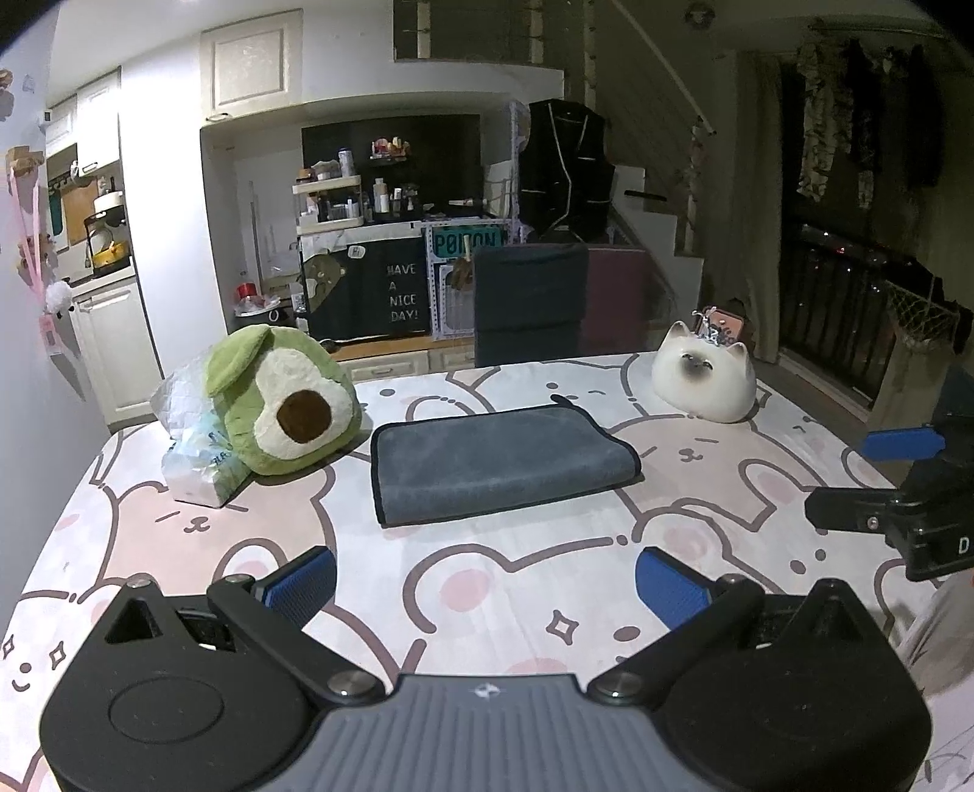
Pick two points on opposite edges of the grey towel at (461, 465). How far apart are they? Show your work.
Physical size ≈ 30.4 cm
Edge pixels: (371, 480), (620, 439)
Size in pixels = sqrt((620 - 371)^2 + (480 - 439)^2) = 252 px
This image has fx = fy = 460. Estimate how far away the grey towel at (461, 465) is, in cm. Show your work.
Distance from the camera = focal length * physical size / size in pixels = 460 * 30.4 / 252 = 55.5 cm
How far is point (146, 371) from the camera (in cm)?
192.4
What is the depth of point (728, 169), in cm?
236.3
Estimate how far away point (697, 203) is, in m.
2.200
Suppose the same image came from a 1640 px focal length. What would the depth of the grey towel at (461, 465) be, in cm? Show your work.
Distance from the camera = focal length * physical size / size in pixels = 1640 * 30.4 / 252 = 197.8 cm
